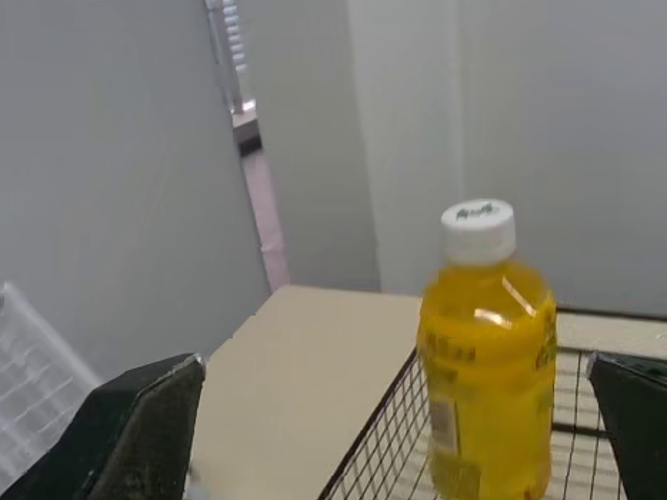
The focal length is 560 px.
xyz of the yellow bottle relative to the camera, in cm, axes x forward, y right, z down.
=> (22.3, 5.5, -0.2)
